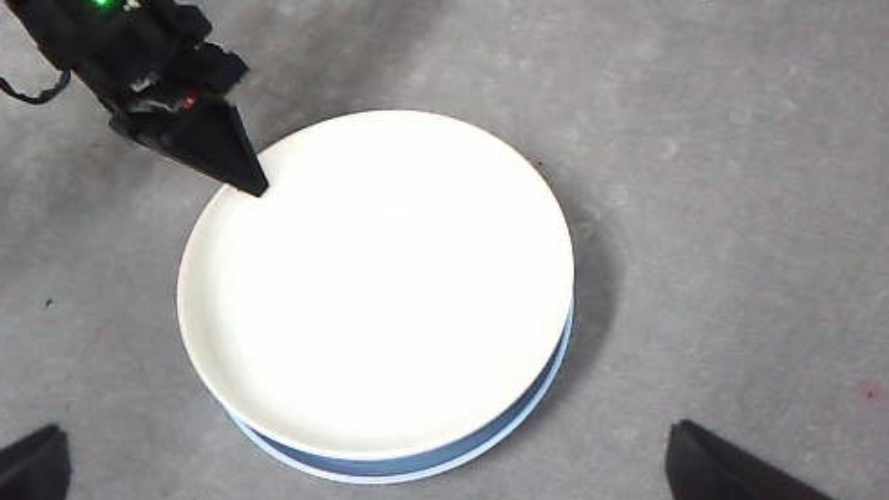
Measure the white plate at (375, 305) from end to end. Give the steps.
True size: about 20.2 cm
Edges: (178, 285), (571, 285)
Apparent size = 571 - 178 = 393 px
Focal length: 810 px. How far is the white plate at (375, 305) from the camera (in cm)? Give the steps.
Depth = focal length * true size / apparent size = 810 * 20.2 / 393 = 41.6 cm
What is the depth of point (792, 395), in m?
0.40
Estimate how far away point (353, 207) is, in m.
0.46
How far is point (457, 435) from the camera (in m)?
0.38
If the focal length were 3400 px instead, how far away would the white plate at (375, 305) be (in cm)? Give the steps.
Depth = focal length * true size / apparent size = 3400 * 20.2 / 393 = 174.8 cm
